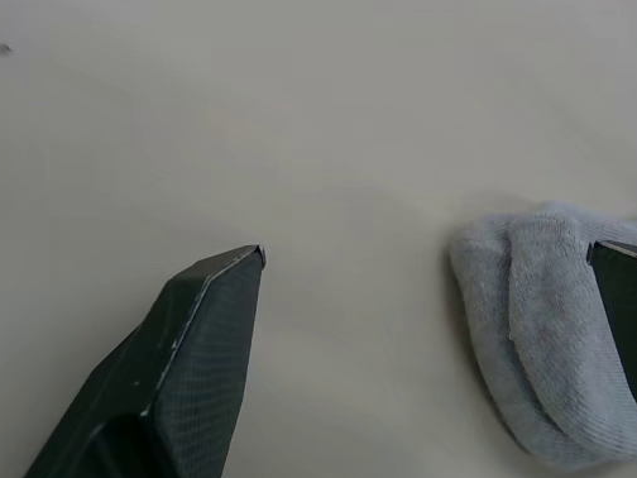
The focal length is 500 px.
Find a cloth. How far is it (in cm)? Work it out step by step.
Location: (542, 343)
Opposite edges: (576, 208), (620, 460)
Size in pixels = √((620 - 576)² + (460 - 208)²) = 256 px
Real size ≈ 6.5 cm
Distance from the camera = focal length · real size / size in pixels = 500 · 6.5 / 256 = 12.7 cm
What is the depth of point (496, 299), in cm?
13.3
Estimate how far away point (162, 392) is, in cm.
5.8
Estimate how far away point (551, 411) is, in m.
0.121
